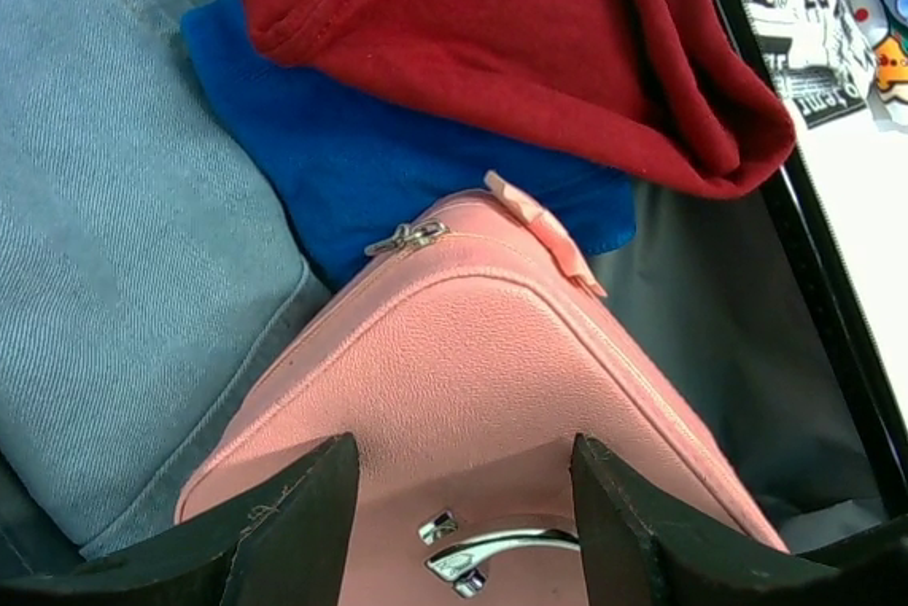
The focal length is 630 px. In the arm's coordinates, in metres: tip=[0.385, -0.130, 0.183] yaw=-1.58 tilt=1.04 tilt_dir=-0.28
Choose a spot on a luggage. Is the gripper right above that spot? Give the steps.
Luggage: pixel (482, 285)
Spot straight below the gripper: (463, 450)
Gap right in the image ≈ -0.005 m (measured in the arm's xy plane; from this camera angle, the point appears right of the landing spot)
Gap up in the image ≈ 0.034 m
Image right, in the arm's axes = (cos(yaw), sin(yaw)) = (cos(-1.58), sin(-1.58)) = (-0.009, -1.000)
Image up, in the arm's axes = (-sin(yaw), cos(yaw)) = (1.000, -0.009)
Move = gap right × image right + gap up × image up = -0.005 × (-0.009, -1.000) + 0.034 × (1.000, -0.009) = (0.034, 0.005) m
Goal = tip + move = (0.385, -0.130) + (0.034, 0.005) = (0.419, -0.125) m
Length of the move = √(0.034² + 0.005²) = 0.034 m
Lined up (within 0.02 m)? 0.034 ≥ 0.02, so no
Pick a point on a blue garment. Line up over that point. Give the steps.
Blue garment: pixel (355, 164)
Spot straight below the gripper: (463, 450)
Gap right in the image ≈ -0.011 m
Gap up in the image ≈ 0.102 m
Image right, in the arm's axes = (cos(yaw), sin(yaw)) = (cos(-1.58), sin(-1.58)) = (-0.009, -1.000)
Image up, in the arm's axes = (-sin(yaw), cos(yaw)) = (1.000, -0.009)
Move = gap right × image right + gap up × image up = -0.011 × (-0.009, -1.000) + 0.102 × (1.000, -0.009) = (0.102, 0.010) m
Goal = tip + move = (0.385, -0.130) + (0.102, 0.010) = (0.487, -0.120) m
Length of the move = √(0.102² + 0.010²) = 0.102 m
Already lined up (within 0.02 m)? 0.102 ≥ 0.02, so no
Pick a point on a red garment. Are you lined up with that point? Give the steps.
Red garment: pixel (632, 81)
Spot straight below the gripper: (463, 450)
Gap right in the image ≈ 0.084 m
Gap up in the image ≈ 0.137 m
Image right, in the arm's axes = (cos(yaw), sin(yaw)) = (cos(-1.58), sin(-1.58)) = (-0.009, -1.000)
Image up, in the arm's axes = (-sin(yaw), cos(yaw)) = (1.000, -0.009)
Move = gap right × image right + gap up × image up = 0.084 × (-0.009, -1.000) + 0.137 × (1.000, -0.009) = (0.136, -0.085) m
Goal = tip + move = (0.385, -0.130) + (0.136, -0.085) = (0.521, -0.215) m
Length of the move = √(0.136² + (-0.085)²) = 0.160 m
Lined up (within 0.02 m)? 0.160 ≥ 0.02, so no
